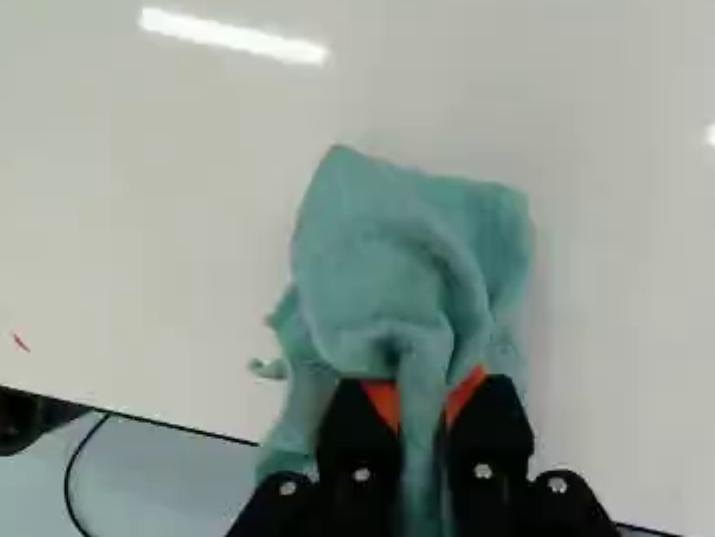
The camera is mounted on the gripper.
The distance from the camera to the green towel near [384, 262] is 14.3cm.
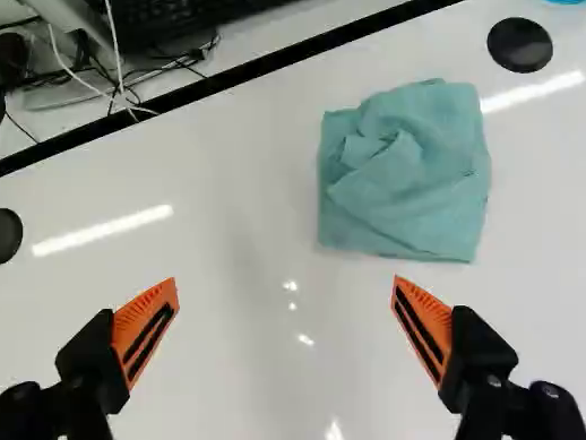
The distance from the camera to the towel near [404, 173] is 33.0cm.
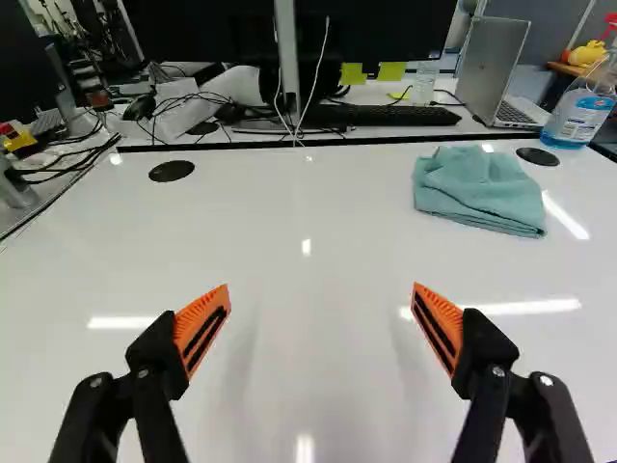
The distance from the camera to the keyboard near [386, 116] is 64.2cm.
